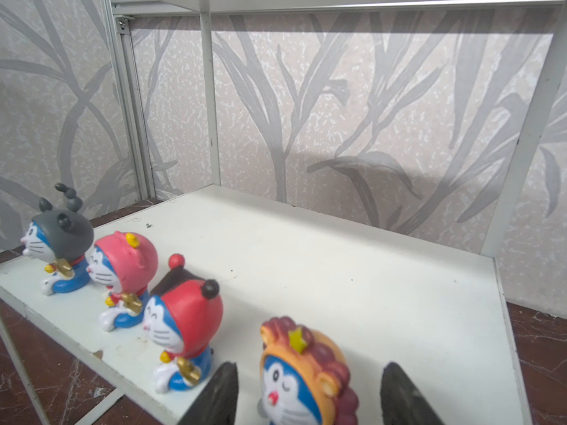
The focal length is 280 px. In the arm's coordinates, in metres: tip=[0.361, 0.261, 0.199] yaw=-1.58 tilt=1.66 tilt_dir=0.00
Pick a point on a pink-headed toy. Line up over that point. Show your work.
Pink-headed toy: pixel (122, 259)
Spot straight below the gripper: (302, 375)
Offset right in the image ≈ -0.081 m
Offset up in the image ≈ 0.041 m
Image right, in the arm's axes = (cos(yaw), sin(yaw)) = (cos(-1.58), sin(-1.58)) = (-0.009, -1.000)
Image up, in the arm's axes = (-sin(yaw), cos(yaw)) = (1.000, -0.009)
Move = offset right × image right + offset up × image up = -0.081 × (-0.009, -1.000) + 0.041 × (1.000, -0.009) = (0.042, 0.081) m
Target = tip + move = (0.361, 0.261) + (0.042, 0.081) = (0.403, 0.342) m
Distance to move = √(0.042² + 0.081²) = 0.091 m
Lined up before moving (within 0.02 m)? 0.091 ≥ 0.02, so no
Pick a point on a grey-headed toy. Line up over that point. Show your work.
Grey-headed toy: pixel (58, 239)
Spot straight below the gripper: (302, 375)
Offset right in the image ≈ -0.129 m
Offset up in the image ≈ 0.064 m
Image right, in the arm's axes = (cos(yaw), sin(yaw)) = (cos(-1.58), sin(-1.58)) = (-0.009, -1.000)
Image up, in the arm's axes = (-sin(yaw), cos(yaw)) = (1.000, -0.009)
Move = offset right × image right + offset up × image up = -0.129 × (-0.009, -1.000) + 0.064 × (1.000, -0.009) = (0.065, 0.128) m
Target = tip + move = (0.361, 0.261) + (0.065, 0.128) = (0.426, 0.389) m
Distance to move = √(0.065² + 0.128²) = 0.144 m
Lined up before moving (within 0.02 m)? 0.144 ≥ 0.02, so no
